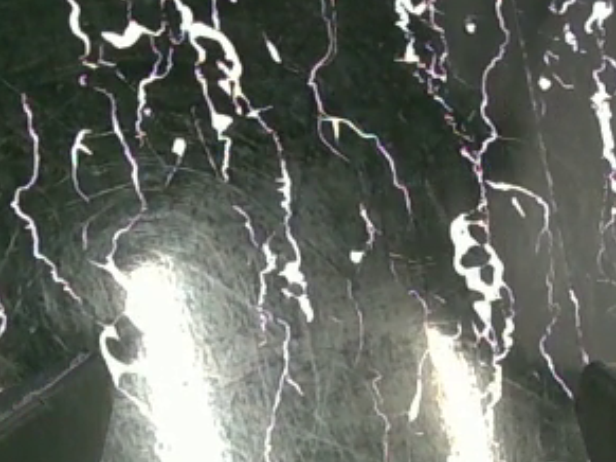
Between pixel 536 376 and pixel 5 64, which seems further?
pixel 536 376

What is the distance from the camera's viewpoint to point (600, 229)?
420 mm

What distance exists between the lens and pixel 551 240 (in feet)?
1.340

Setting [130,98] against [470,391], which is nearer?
[130,98]

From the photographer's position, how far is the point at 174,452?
0.333 metres

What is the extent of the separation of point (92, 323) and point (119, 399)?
32 millimetres

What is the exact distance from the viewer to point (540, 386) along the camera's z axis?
400 mm

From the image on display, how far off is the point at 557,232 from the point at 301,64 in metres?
0.154

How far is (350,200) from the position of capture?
369 millimetres

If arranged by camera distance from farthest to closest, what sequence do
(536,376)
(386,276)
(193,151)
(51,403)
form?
1. (536,376)
2. (386,276)
3. (193,151)
4. (51,403)

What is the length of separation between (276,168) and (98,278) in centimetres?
8.7

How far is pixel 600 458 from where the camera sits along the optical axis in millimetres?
134

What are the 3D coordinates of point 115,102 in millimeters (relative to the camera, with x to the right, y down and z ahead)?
(-76, -50, 334)

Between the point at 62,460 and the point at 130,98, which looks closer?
the point at 62,460

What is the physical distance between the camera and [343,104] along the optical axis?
0.371 meters

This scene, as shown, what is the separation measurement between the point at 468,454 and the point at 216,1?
9.19 inches

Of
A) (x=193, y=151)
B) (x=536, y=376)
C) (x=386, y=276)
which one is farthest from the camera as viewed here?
(x=536, y=376)

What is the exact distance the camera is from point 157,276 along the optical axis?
13.20 inches

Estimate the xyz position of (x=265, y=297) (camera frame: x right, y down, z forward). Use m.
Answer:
(-0.017, 0.029, 0.351)

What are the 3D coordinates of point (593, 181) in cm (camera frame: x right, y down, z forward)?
(14.8, -2.6, 42.0)

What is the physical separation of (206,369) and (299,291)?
0.171 ft

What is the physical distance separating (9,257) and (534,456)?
25.8 centimetres

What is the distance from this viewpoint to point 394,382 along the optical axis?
1.217ft
